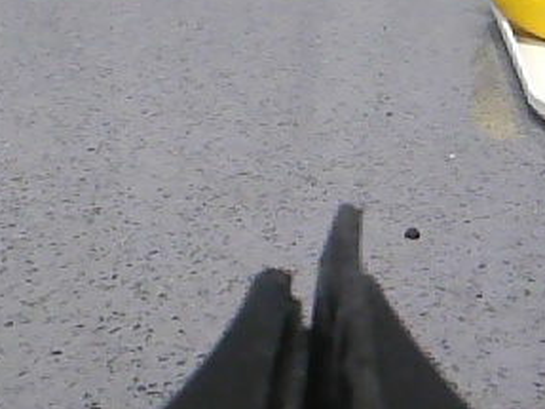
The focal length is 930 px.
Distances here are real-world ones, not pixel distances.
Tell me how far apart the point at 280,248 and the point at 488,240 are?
3.05 inches

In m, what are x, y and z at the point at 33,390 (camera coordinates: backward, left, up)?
(-0.260, 0.064, -0.049)

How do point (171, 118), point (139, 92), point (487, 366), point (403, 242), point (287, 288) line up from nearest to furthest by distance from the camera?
1. point (287, 288)
2. point (487, 366)
3. point (403, 242)
4. point (171, 118)
5. point (139, 92)

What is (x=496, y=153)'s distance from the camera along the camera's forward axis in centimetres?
41.4

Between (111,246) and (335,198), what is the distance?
0.091m

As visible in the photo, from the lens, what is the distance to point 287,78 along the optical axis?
0.500m

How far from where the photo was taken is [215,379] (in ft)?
0.308

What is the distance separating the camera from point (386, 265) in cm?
32.3

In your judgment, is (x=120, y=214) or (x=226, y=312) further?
(x=120, y=214)

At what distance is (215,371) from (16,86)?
0.404 metres

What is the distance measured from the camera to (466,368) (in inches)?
10.74

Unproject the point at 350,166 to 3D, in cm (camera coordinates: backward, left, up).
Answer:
(-39.7, -3.3, 1.6)

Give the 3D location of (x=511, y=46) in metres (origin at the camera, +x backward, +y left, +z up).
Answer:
(-0.532, -0.140, 0.092)

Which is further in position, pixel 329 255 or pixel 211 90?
pixel 211 90

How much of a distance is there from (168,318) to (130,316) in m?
0.012

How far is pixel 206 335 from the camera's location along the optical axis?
284mm

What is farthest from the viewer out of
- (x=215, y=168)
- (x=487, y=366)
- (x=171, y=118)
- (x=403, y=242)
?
(x=171, y=118)

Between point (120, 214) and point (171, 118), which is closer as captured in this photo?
point (120, 214)

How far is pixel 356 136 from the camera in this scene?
0.428m

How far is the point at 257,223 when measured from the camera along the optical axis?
34.9 centimetres

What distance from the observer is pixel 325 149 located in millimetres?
413

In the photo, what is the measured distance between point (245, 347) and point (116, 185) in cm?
27.9

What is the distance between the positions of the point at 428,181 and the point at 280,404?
300 mm
